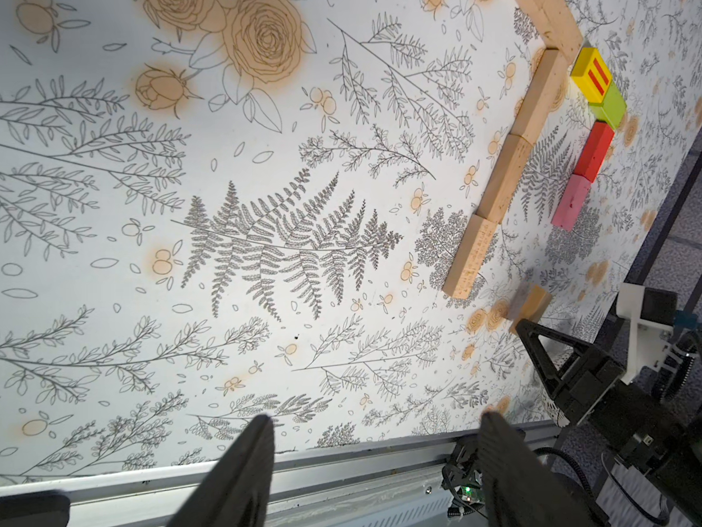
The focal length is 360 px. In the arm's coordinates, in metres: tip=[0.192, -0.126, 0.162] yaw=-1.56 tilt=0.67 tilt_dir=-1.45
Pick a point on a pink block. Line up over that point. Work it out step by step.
Pink block: at (568, 208)
Going straight down, the gripper lands at: (214, 240)
Gap right in the image: about 0.380 m
Gap up in the image: about -0.060 m (as if seen from straight overhead; perspective puts the point's pixel above the landing spot)
Image right, in the arm's axes = (cos(yaw), sin(yaw)) = (cos(-1.56), sin(-1.56)) = (0.011, -1.000)
Image up, in the arm's axes = (-sin(yaw), cos(yaw)) = (1.000, 0.011)
Move = gap right * image right + gap up * image up = 0.380 * (0.011, -1.000) + (-0.060) * (1.000, 0.011) = (-0.056, -0.381) m
New position = tip + move = (0.192, -0.126) + (-0.056, -0.381) = (0.136, -0.507) m
Length of the move = sqrt((-0.056)^2 + (-0.381)^2) = 0.385 m
Lined up already (within 0.02 m)? 0.385 >= 0.02, so no
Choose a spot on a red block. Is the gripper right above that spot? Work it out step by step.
Red block: at (596, 146)
Going straight down, the gripper lands at: (214, 240)
Gap right in the image: about 0.414 m
Gap up in the image: about 0.004 m
Image right, in the arm's axes = (cos(yaw), sin(yaw)) = (cos(-1.56), sin(-1.56)) = (0.011, -1.000)
Image up, in the arm's axes = (-sin(yaw), cos(yaw)) = (1.000, 0.011)
Move = gap right * image right + gap up * image up = 0.414 * (0.011, -1.000) + 0.004 * (1.000, 0.011) = (0.009, -0.414) m
New position = tip + move = (0.192, -0.126) + (0.009, -0.414) = (0.201, -0.540) m
Length of the move = sqrt(0.009^2 + (-0.414)^2) = 0.414 m
Lined up (within 0.02 m)? 0.414 >= 0.02, so no
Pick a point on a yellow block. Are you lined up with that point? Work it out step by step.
Yellow block: at (590, 74)
Going straight down, the gripper lands at: (214, 240)
Gap right in the image: about 0.360 m
Gap up in the image: about 0.076 m
Image right, in the arm's axes = (cos(yaw), sin(yaw)) = (cos(-1.56), sin(-1.56)) = (0.011, -1.000)
Image up, in the arm's axes = (-sin(yaw), cos(yaw)) = (1.000, 0.011)
Move = gap right * image right + gap up * image up = 0.360 * (0.011, -1.000) + 0.076 * (1.000, 0.011) = (0.080, -0.359) m
New position = tip + move = (0.192, -0.126) + (0.080, -0.359) = (0.272, -0.485) m
Length of the move = sqrt(0.080^2 + (-0.359)^2) = 0.368 m
Lined up (within 0.02 m)? 0.368 >= 0.02, so no
